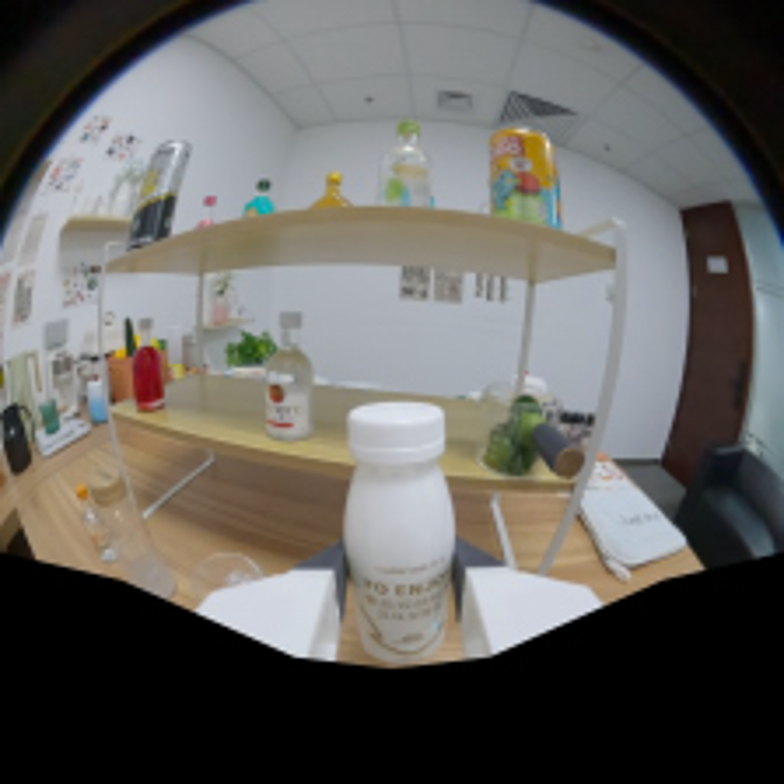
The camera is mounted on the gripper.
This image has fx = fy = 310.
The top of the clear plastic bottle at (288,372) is 252 mm above the table.
